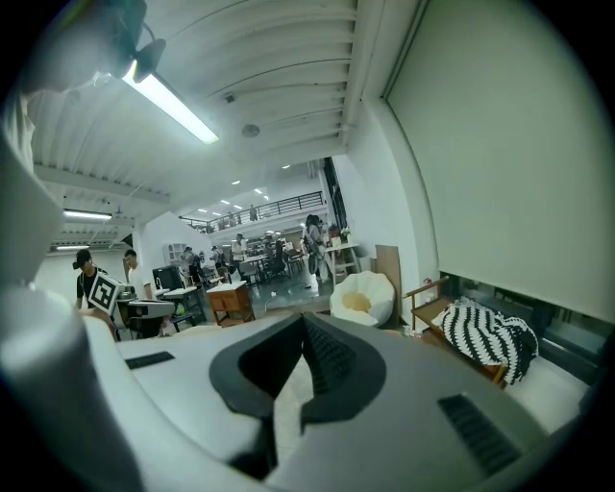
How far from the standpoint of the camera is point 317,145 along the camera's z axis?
223.5cm

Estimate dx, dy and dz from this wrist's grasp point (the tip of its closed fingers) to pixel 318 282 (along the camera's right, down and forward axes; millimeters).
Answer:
(319, 771, 3190)

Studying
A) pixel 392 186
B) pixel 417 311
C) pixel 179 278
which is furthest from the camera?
pixel 179 278

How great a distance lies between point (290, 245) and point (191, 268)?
317.5 centimetres

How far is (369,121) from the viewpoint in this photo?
1232 mm

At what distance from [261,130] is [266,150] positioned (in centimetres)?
47.9

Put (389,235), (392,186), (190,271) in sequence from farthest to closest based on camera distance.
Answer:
(190,271), (389,235), (392,186)

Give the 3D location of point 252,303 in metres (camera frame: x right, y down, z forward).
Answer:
(-1.126, 1.211, 2.889)

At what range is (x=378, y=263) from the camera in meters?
2.041

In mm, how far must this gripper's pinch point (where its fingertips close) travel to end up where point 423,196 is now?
1520

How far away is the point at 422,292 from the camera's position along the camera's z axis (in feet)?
3.635

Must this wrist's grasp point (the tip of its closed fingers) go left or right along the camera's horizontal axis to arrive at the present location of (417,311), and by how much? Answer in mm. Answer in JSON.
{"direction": "right", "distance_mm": 753}

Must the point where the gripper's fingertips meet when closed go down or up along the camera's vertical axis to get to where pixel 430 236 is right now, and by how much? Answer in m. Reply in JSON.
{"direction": "up", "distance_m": 0.140}

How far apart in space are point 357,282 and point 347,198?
1980 millimetres

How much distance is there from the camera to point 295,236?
464.2 centimetres

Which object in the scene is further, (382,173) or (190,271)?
(190,271)

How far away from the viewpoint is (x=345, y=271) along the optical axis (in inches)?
115.77

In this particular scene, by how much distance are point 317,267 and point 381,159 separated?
2.416 m

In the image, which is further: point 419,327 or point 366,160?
point 366,160

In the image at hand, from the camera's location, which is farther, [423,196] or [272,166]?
[272,166]

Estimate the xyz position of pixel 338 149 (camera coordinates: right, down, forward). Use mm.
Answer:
(582, -1679, 2209)

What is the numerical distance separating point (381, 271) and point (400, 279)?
45.2 centimetres

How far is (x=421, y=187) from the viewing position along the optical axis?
105.7cm

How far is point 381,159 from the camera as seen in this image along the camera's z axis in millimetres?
1288

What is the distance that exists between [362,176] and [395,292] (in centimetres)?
167.1

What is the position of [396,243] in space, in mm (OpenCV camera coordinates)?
(1013, -32, 1459)

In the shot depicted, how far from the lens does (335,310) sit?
1.805m
